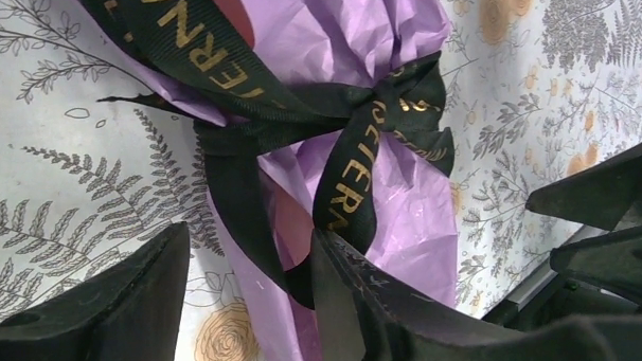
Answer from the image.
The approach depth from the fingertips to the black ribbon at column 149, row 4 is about 2.1 centimeters.
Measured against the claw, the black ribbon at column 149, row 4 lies left.
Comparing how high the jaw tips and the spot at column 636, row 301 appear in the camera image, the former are higher.
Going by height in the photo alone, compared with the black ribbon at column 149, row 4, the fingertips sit lower.
